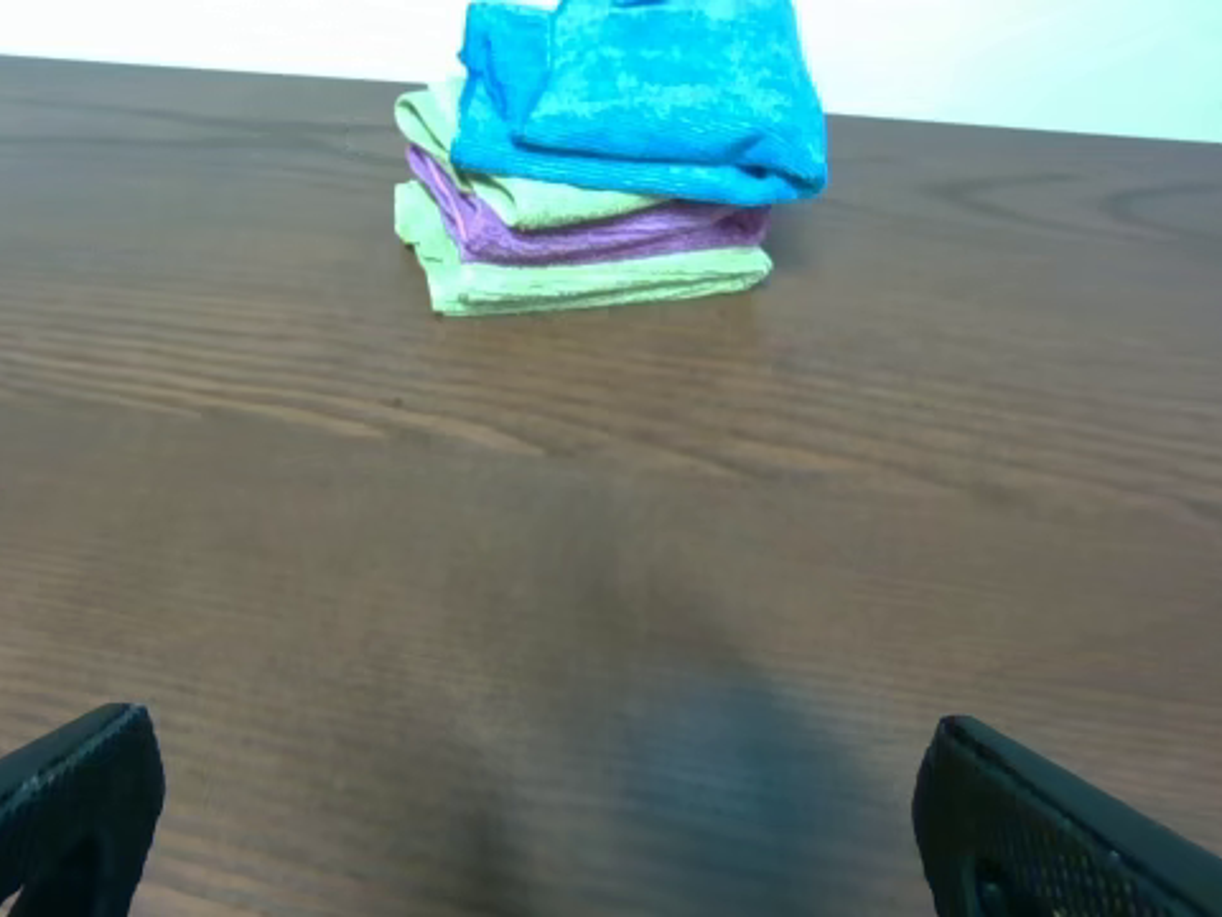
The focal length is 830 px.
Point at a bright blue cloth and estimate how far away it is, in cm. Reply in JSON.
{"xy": [642, 98], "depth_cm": 32.4}
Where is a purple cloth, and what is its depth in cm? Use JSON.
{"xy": [670, 227], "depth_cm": 35.9}
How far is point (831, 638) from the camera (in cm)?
26.1
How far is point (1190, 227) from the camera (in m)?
0.451
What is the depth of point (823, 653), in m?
0.257
